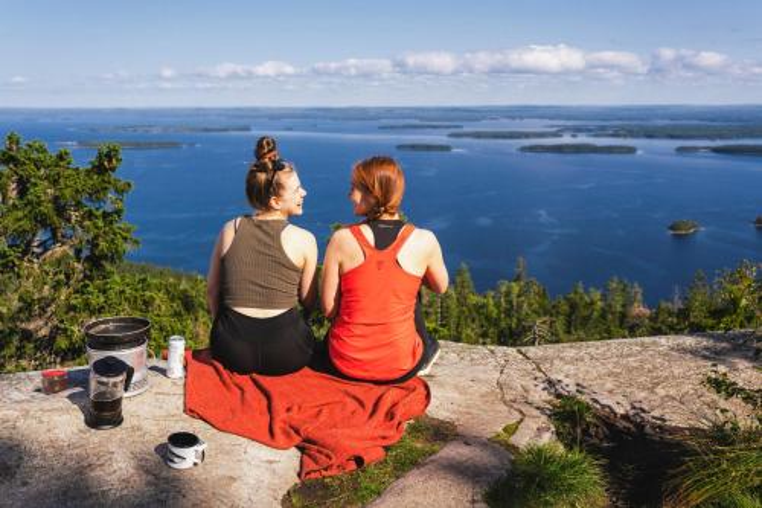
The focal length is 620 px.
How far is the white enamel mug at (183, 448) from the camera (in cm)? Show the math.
Opposite edges: (165, 449), (205, 449)
True span ≈ 20.3 cm
Apparent span = 205 - 165 = 40 px
Depth = focal length * true span / apparent span = 620 * 20.3 / 40 = 314.6 cm
